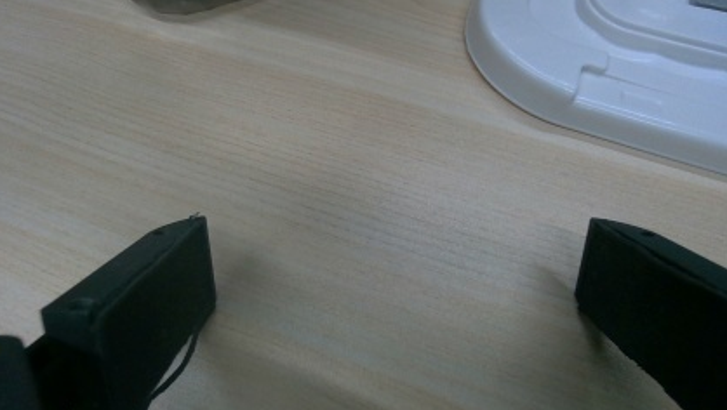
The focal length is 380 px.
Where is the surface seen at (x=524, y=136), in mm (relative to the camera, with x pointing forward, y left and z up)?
(120, -51, 22)

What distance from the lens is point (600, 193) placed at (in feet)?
0.365

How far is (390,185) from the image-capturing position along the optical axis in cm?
11.2

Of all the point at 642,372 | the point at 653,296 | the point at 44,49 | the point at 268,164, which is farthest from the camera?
the point at 44,49

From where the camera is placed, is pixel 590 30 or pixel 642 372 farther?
pixel 590 30

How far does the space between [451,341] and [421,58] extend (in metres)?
0.097

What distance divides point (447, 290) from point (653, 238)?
4.5cm

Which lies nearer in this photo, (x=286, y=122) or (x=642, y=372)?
(x=642, y=372)

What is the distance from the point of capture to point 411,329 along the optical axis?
93 millimetres

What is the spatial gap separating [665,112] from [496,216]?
0.202 feet

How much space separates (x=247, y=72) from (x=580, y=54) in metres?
0.110

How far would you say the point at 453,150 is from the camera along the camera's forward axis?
4.64 inches

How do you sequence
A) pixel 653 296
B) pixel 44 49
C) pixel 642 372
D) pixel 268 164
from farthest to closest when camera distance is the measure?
pixel 44 49 > pixel 268 164 > pixel 642 372 > pixel 653 296

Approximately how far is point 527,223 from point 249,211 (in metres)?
0.079

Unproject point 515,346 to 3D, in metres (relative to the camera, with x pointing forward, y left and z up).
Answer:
(0.091, -0.037, -0.034)

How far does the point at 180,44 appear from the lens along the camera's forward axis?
0.139 m

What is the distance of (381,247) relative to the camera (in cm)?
10.3

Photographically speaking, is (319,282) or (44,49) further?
(44,49)

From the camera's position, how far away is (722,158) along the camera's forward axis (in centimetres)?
11.2

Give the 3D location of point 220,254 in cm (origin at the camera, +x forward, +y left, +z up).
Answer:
(10.2, 3.9, -1.3)

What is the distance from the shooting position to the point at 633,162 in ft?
0.382

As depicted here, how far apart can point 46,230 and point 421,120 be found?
0.115 m

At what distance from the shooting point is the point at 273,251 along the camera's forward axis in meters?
0.102
